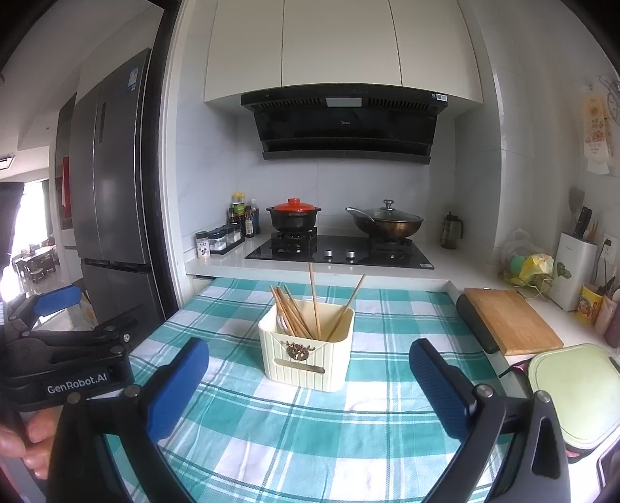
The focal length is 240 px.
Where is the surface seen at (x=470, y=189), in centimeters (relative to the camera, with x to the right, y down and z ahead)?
(77.8, -31.4, 97.0)

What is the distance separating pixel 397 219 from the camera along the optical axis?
0.924 m

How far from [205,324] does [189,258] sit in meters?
0.448

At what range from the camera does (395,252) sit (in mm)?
992

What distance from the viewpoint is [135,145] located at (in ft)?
2.469

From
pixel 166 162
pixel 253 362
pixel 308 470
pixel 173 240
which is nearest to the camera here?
pixel 308 470

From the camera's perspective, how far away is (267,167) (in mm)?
1336

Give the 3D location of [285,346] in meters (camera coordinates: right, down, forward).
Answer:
(-0.042, 0.162, 0.392)

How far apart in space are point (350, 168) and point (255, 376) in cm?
113.6

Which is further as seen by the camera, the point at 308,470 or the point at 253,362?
the point at 253,362

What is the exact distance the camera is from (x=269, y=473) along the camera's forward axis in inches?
9.19

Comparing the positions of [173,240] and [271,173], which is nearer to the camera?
[173,240]

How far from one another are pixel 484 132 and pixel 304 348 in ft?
3.611

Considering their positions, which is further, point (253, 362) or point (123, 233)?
point (123, 233)

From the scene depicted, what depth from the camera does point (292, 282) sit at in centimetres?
85.6

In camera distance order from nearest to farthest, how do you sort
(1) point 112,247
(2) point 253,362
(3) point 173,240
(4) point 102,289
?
(2) point 253,362 → (3) point 173,240 → (1) point 112,247 → (4) point 102,289

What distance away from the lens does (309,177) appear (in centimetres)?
131.4

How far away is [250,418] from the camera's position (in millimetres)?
336

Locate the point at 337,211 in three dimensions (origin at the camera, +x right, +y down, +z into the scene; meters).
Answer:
(0.153, -0.224, 1.339)

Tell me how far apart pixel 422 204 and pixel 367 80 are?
734mm

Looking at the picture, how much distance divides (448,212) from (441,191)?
0.126 m

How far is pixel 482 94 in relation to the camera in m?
0.688

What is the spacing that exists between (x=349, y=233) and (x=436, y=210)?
52.4cm
